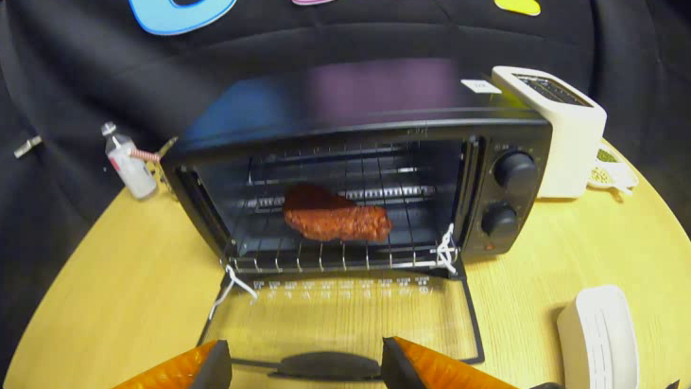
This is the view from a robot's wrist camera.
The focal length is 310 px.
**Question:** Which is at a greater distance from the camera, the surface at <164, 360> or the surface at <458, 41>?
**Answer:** The surface at <458, 41>.

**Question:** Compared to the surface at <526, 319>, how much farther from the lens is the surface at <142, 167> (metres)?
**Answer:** 0.260 m.

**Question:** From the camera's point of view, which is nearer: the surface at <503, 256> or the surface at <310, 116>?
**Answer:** The surface at <310, 116>.

